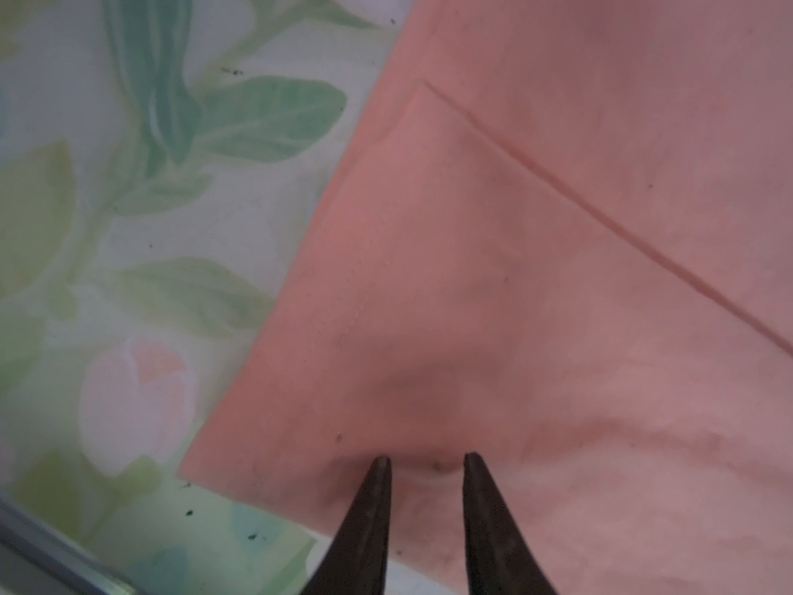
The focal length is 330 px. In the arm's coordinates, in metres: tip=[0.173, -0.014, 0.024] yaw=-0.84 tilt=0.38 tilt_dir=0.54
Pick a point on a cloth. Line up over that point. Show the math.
Cloth: pixel (601, 281)
Where the gripper would land: (423, 448)
Gap right in the picture ≈ 0.057 m
Gap up in the picture ≈ 0.051 m
Picture right, in the arm's axes = (cos(yaw), sin(yaw)) = (cos(-0.84), sin(-0.84)) = (0.667, -0.745)
Picture up, in the arm's axes = (-sin(yaw), cos(yaw)) = (0.745, 0.667)
Move = gap right × picture right + gap up × picture up = 0.057 × (0.667, -0.745) + 0.051 × (0.745, 0.667) = (0.076, -0.008) m
Target = tip + move = (0.173, -0.014) + (0.076, -0.008) = (0.249, -0.022) m
Length of the move = √(0.076² + (-0.008)²) = 0.076 m
Lined up already (within 0.02 m)? 0.076 ≥ 0.02, so no
